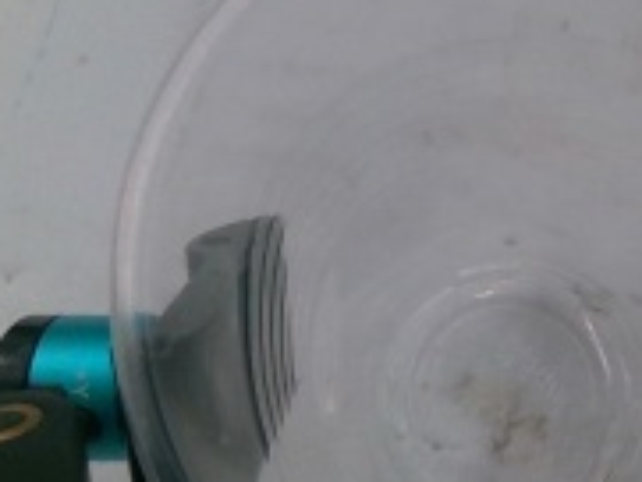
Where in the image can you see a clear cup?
[558, 285]

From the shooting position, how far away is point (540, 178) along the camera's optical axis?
16.2 cm

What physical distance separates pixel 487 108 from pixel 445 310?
0.155 feet

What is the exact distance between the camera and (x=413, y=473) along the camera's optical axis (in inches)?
5.53

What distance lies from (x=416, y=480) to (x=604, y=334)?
47 millimetres

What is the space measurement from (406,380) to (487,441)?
20 millimetres

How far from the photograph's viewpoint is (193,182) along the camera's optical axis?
176mm

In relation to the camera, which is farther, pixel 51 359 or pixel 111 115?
pixel 111 115

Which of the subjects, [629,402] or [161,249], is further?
[161,249]

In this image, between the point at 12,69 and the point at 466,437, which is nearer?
the point at 466,437

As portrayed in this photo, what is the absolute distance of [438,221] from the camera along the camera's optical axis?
16.3 centimetres

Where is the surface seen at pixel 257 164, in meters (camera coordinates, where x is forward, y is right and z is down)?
(0.175, -0.013, -0.017)

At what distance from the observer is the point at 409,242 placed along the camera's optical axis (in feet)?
0.533

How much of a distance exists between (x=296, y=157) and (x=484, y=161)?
0.041 metres

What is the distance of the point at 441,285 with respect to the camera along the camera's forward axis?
0.519ft

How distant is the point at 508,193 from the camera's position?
16.2 centimetres

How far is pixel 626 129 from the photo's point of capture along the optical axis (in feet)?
0.530

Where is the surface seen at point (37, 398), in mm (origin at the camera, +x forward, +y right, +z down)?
(79, -27, 15)
